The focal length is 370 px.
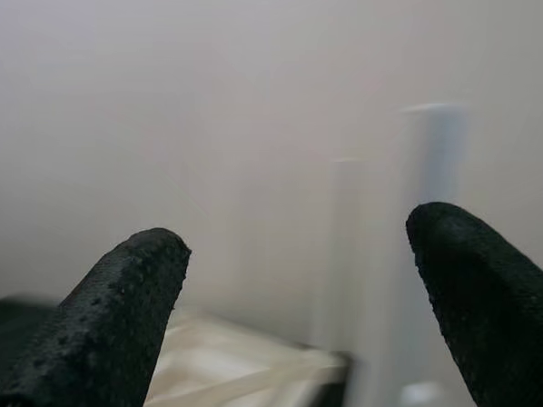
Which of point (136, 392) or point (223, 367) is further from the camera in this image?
point (223, 367)

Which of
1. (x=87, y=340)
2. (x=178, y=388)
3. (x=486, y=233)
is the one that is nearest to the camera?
(x=87, y=340)

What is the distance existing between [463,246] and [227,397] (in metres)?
0.596

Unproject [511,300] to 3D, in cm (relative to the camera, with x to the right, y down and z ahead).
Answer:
(4.2, 1.7, 6.4)

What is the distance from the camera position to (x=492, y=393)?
0.066 m

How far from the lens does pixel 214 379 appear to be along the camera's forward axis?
24.97 inches

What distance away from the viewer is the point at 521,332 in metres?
0.061

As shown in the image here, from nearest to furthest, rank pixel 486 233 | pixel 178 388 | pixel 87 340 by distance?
pixel 87 340, pixel 486 233, pixel 178 388

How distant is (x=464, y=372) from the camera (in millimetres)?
75

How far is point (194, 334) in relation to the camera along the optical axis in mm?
759

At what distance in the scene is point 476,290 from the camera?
0.233ft

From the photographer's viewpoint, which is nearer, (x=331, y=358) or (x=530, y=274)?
(x=530, y=274)

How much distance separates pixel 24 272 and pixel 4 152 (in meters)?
0.276

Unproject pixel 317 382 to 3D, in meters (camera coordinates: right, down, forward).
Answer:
(0.079, 0.310, 0.634)

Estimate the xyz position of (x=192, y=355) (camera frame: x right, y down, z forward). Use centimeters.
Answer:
(-15.4, 29.4, 71.0)

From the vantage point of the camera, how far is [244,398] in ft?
1.906

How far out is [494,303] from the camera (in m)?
0.067

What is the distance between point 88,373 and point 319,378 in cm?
65.5

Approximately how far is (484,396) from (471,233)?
0.032 meters

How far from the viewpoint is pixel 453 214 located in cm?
8.8

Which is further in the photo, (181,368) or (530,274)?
(181,368)

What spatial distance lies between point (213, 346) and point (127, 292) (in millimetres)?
723

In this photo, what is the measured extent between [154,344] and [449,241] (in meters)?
0.067
